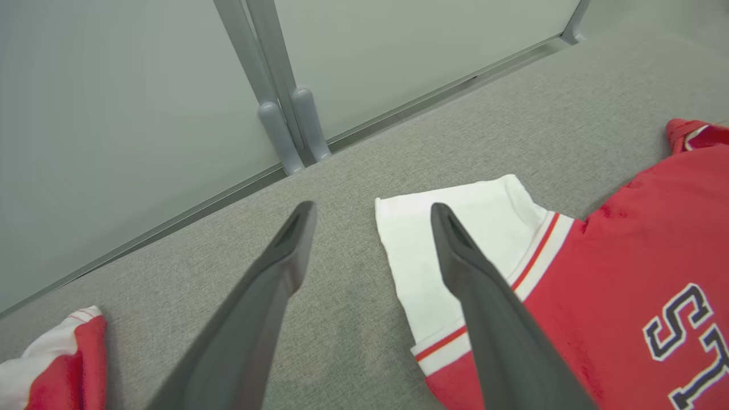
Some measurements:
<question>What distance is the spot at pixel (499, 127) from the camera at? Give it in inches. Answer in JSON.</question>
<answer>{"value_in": 12.0}</answer>
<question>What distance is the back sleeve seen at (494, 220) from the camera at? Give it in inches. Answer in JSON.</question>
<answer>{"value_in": 9.1}</answer>
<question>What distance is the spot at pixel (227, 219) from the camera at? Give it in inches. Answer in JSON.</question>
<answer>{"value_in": 10.0}</answer>
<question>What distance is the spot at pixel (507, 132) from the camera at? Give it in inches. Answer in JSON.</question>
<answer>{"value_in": 11.8}</answer>
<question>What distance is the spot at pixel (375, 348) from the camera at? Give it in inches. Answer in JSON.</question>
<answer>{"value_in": 7.3}</answer>
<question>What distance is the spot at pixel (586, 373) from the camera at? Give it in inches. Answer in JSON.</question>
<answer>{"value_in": 6.5}</answer>
